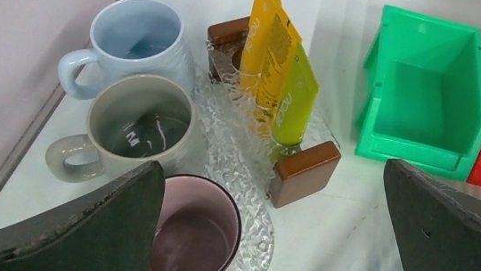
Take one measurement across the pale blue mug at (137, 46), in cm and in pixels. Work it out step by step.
Real size: about 10.5 cm
Endpoints: (74, 50), (184, 44)
Size in the image = sqrt((184 - 74)^2 + (50 - 44)^2) = 110 px
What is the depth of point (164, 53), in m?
0.365
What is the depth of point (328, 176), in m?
0.375
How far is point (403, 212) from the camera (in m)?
0.127
